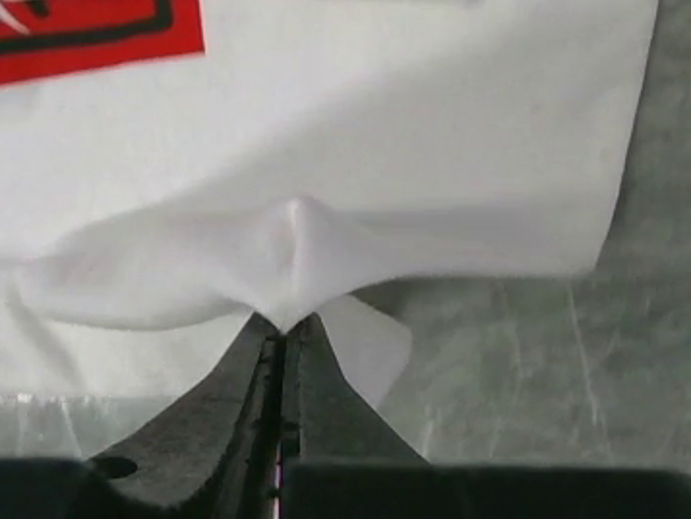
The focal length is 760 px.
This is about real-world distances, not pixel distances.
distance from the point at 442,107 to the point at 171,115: 0.101 m.
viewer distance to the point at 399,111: 0.276 m.
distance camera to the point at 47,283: 0.283 m.
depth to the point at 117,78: 0.283 m.
